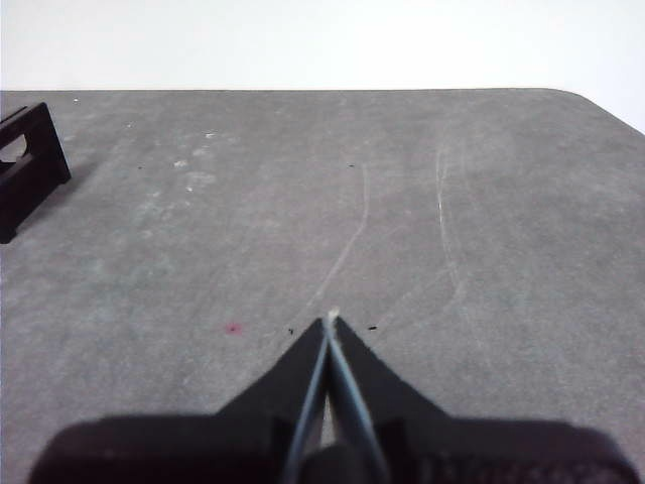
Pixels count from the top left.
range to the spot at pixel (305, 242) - 37.1 cm
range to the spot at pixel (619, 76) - 69.2 cm
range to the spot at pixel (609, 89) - 70.3 cm
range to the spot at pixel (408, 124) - 59.0 cm
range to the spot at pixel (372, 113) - 62.8 cm
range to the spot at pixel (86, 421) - 23.6 cm
